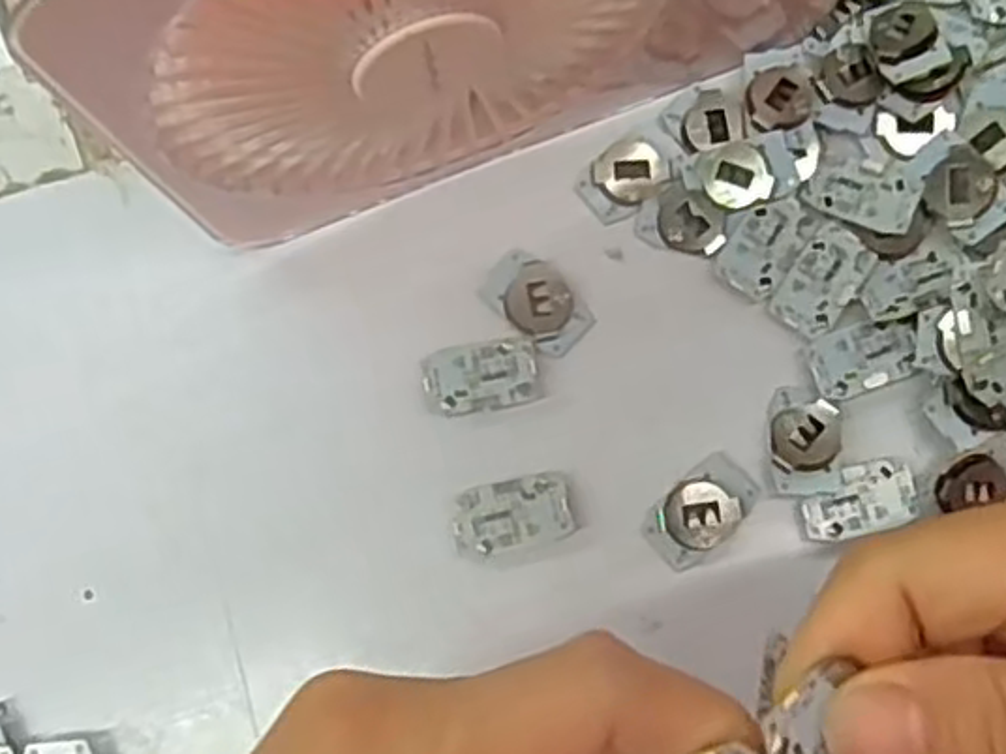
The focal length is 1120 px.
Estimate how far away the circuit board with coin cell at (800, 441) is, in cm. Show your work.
Opposite edges: (804, 386), (804, 497)
True size ≈ 2.9 cm
Size in pixels = 497 − 386 = 111 px
Depth = focal length × true size / size in pixels = 1120 × 2.9 / 111 = 29.3 cm
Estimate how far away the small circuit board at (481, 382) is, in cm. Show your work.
Opposite edges: (422, 386), (538, 367)
True size ≈ 3.1 cm
Size in pixels = √((538 − 422)² + (386 − 367)²) = 118 px
Depth = focal length × true size / size in pixels = 1120 × 3.1 / 118 = 29.4 cm
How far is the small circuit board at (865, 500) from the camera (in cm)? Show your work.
Opposite edges: (798, 516), (916, 484)
True size ≈ 3.2 cm
Size in pixels = √((916 − 798)² + (516 − 484)²) = 122 px
Depth = focal length × true size / size in pixels = 1120 × 3.2 / 122 = 29.4 cm
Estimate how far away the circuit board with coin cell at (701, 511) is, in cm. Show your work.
Opposite edges: (659, 555), (747, 471)
True size ≈ 3.2 cm
Size in pixels = √((747 − 659)² + (555 − 471)²) = 122 px
Depth = focal length × true size / size in pixels = 1120 × 3.2 / 122 = 29.4 cm
